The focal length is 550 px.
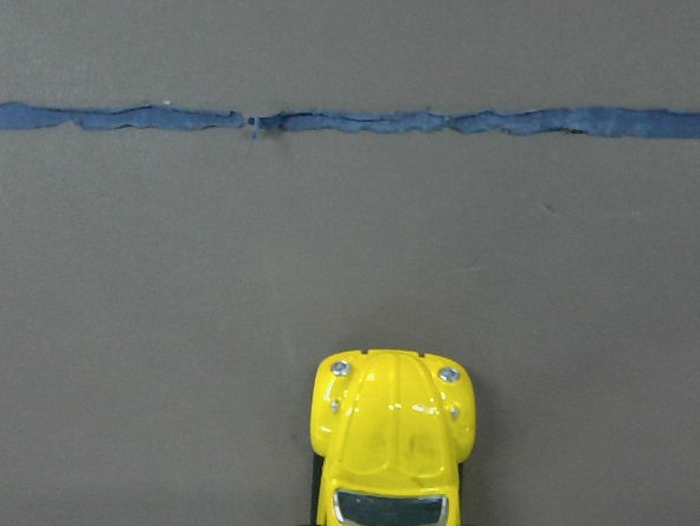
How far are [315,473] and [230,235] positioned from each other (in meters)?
0.080

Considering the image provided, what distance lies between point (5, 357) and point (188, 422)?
0.221ft

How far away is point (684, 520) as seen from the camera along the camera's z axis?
0.170m

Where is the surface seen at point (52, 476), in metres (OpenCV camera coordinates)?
(-0.099, 0.072, 0.184)

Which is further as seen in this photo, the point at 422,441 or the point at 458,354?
the point at 458,354

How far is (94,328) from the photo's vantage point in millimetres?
185

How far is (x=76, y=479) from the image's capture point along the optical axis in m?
0.183

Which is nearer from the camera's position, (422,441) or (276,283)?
(422,441)

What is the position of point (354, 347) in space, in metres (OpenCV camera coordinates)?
(0.002, 0.027, 0.179)

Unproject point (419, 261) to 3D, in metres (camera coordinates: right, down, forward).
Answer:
(0.023, -0.001, 0.178)

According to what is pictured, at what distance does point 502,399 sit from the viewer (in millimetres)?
175

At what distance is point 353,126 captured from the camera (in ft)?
0.594

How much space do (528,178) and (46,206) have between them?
161 mm

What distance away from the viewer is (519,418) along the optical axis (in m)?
0.174

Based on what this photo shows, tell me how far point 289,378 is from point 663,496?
12.3cm

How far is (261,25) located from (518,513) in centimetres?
17.9

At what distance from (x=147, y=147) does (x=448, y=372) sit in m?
0.122

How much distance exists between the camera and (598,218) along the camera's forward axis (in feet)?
0.573

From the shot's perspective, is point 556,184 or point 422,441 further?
point 556,184

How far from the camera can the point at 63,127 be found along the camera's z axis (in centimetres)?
18.8

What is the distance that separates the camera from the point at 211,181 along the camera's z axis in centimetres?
18.4
